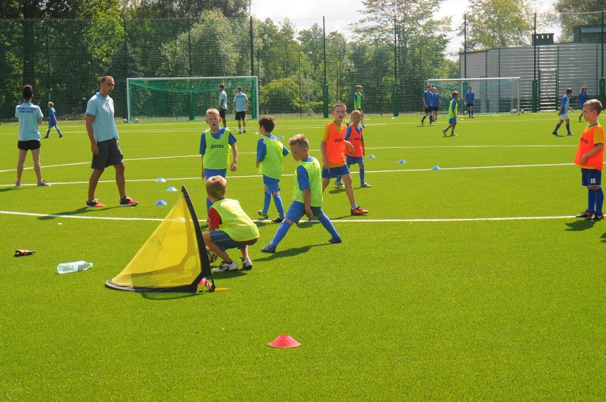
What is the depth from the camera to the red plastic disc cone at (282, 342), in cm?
539.5
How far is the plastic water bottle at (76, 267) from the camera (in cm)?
782.4
